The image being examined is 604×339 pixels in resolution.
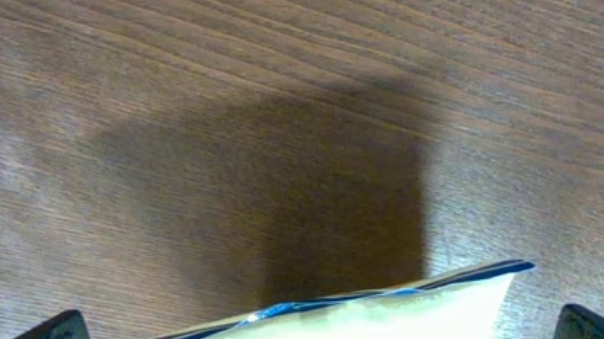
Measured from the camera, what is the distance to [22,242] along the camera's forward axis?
0.689 feet

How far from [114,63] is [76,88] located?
0.060ft

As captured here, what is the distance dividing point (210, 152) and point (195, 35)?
0.150ft

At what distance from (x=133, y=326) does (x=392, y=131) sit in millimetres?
151

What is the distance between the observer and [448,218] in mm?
205

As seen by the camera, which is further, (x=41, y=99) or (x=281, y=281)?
(x=281, y=281)

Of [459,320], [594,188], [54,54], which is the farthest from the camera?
[594,188]

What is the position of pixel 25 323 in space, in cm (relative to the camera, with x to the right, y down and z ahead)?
(-12.9, 7.2, 22.6)

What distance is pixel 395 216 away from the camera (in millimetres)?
204

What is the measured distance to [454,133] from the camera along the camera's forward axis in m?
0.19

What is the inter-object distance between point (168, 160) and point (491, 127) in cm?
13.2

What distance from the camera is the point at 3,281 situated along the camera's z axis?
0.22m

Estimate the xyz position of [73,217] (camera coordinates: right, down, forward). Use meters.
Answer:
(-0.097, 0.020, 0.205)

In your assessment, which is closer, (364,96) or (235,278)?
(364,96)

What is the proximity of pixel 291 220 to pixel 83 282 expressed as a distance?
0.10m

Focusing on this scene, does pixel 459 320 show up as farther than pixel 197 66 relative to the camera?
No

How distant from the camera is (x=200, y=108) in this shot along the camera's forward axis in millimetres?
187

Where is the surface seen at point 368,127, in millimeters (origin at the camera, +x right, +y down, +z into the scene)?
(27, -17, 189)

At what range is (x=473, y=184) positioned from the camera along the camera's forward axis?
0.20 metres

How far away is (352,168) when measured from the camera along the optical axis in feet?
0.64

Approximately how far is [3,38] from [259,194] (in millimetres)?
111

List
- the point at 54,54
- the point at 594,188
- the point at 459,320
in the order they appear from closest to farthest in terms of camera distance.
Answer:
the point at 459,320, the point at 54,54, the point at 594,188

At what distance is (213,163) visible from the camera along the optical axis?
19.5 centimetres
